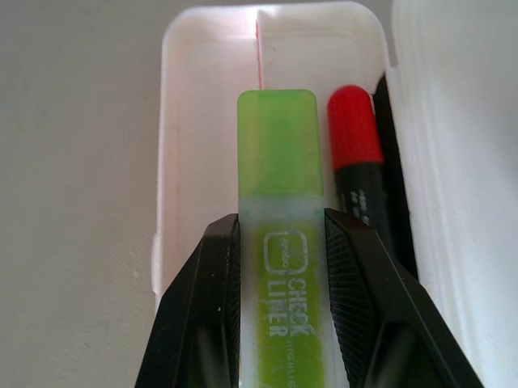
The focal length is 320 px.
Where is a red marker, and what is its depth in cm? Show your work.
Location: (354, 141)
Opposite edges: (334, 174), (380, 168)
Size in pixels = sqrt((380 - 334)^2 + (174 - 168)^2) = 46 px
Real size: about 1.6 cm
Depth = focal length * real size / size in pixels = 320 * 1.6 / 46 = 11.1 cm
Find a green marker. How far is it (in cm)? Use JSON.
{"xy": [286, 323], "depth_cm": 8.2}
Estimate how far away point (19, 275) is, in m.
0.12
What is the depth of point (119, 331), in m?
0.11
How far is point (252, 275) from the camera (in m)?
0.08
